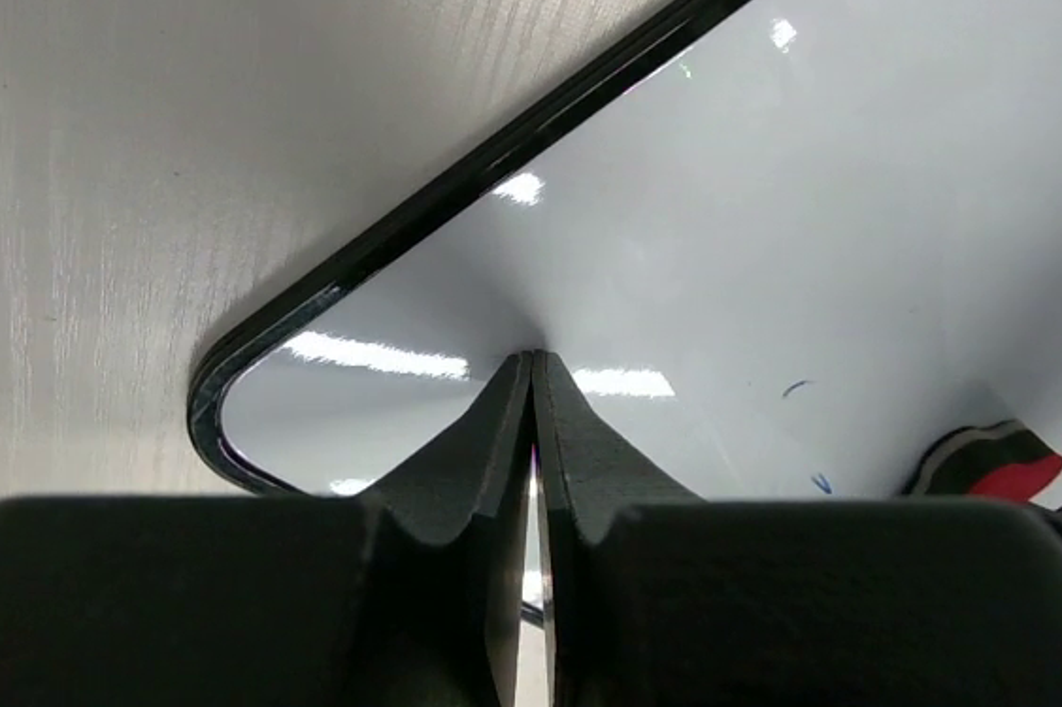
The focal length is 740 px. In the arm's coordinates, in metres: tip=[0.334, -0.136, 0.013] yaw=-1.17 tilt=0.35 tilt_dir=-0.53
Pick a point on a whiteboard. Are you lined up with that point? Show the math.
Whiteboard: at (844, 234)
Spot straight below the gripper: (518, 340)
Gap right in the picture: about 0.075 m
Gap up in the picture: about 0.013 m
Picture right, in the arm's axes = (cos(yaw), sin(yaw)) = (cos(-1.17), sin(-1.17)) = (0.390, -0.921)
Picture up, in the arm's axes = (-sin(yaw), cos(yaw)) = (0.921, 0.390)
Move = gap right * picture right + gap up * picture up = 0.075 * (0.390, -0.921) + 0.013 * (0.921, 0.390) = (0.041, -0.064) m
Goal = tip + move = (0.334, -0.136) + (0.041, -0.064) = (0.375, -0.200) m
Length of the move = sqrt(0.041^2 + (-0.064)^2) = 0.076 m
Lined up (within 0.02 m)? 0.076 >= 0.02, so no
